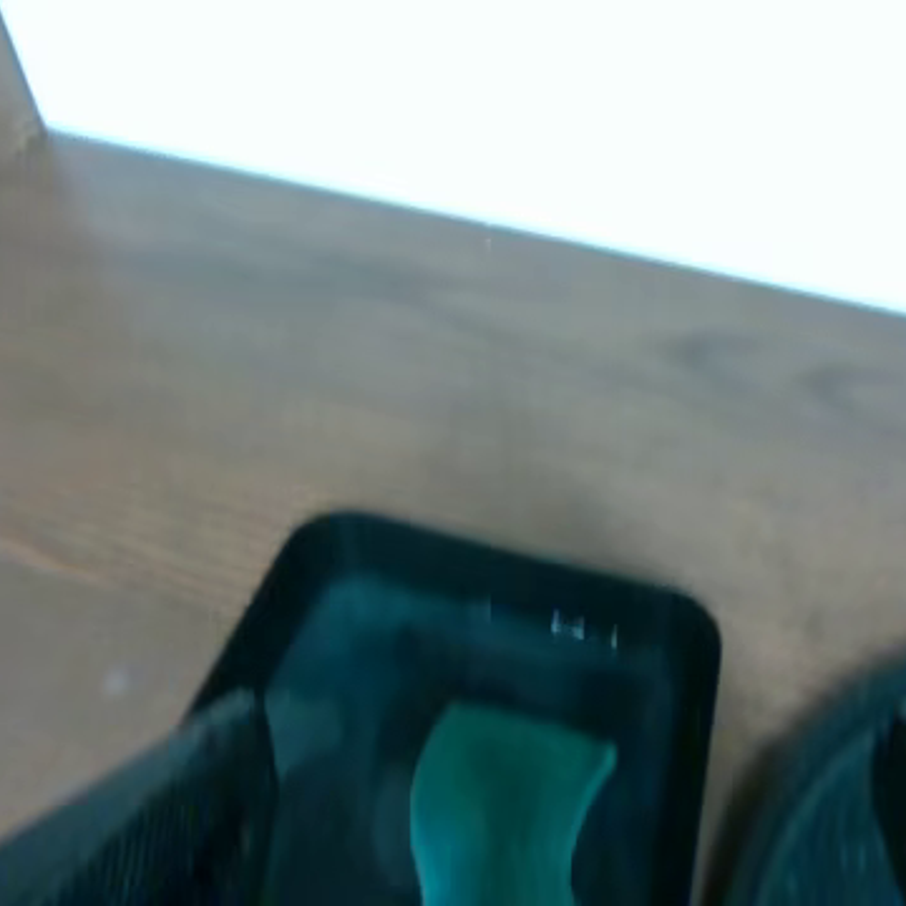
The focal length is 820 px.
Question: Question for the scene: gripper goes 6 centimetres ahead in its facing direction — is the green sponge at [512, 771] still beyond it? Answer yes or no.
Answer: yes

Question: For the green sponge at [512, 771], what's the left/right correction for the gripper? Give it in centimetres. Reply in plain English.
Answer: Looks like 2.4 centimetres left.

Question: How much should the hand move up or down, in its own frame, to line up with the green sponge at [512, 771]? Give it in centimetres. Reply in plain English.
Answer: 16.3 centimetres down in the tool frame.

